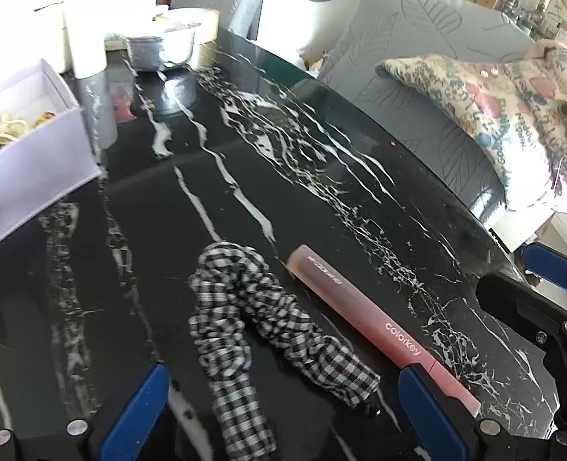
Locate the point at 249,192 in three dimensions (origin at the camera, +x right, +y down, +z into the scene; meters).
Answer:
(-0.022, -0.025, 0.194)

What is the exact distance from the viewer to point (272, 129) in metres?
0.248

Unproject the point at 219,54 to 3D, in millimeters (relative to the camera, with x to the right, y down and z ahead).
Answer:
(-86, -250, 365)

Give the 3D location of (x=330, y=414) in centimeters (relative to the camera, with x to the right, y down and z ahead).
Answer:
(2.2, 8.2, 11.6)

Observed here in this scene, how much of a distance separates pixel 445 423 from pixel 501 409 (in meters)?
0.119

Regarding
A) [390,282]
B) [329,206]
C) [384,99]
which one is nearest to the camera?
[390,282]

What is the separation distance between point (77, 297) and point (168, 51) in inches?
11.12

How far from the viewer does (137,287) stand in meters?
0.140

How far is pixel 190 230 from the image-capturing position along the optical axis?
0.549ft

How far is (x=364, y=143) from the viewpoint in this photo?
260mm

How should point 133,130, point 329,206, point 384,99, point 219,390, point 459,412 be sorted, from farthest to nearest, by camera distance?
point 384,99 → point 133,130 → point 329,206 → point 219,390 → point 459,412

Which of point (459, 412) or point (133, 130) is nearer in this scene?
point (459, 412)

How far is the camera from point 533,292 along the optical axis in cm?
8.7

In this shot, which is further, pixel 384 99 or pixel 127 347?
pixel 384 99

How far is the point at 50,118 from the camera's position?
187 millimetres

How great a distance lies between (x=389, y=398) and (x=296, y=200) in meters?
0.131

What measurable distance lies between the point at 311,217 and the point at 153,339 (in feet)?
0.383

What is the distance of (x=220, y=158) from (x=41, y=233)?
13.6 centimetres

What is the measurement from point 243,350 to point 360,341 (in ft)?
0.207

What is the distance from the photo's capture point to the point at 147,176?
191mm

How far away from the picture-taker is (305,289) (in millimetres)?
156

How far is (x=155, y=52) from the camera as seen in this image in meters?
0.274
